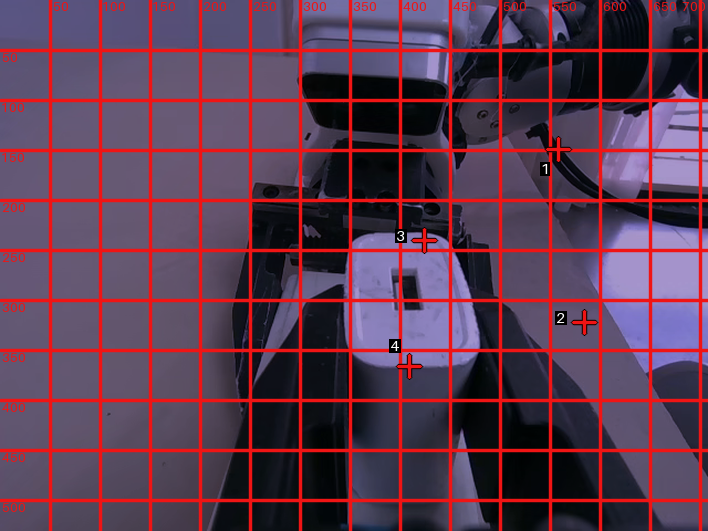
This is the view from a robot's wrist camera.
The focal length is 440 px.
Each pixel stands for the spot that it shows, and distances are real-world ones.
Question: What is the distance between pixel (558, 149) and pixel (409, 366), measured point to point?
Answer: 0.27 m.

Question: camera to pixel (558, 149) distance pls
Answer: 0.28 m.

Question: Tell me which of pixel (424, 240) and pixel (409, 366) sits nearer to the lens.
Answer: Pixel (409, 366).

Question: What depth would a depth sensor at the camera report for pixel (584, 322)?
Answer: 0.20 m.

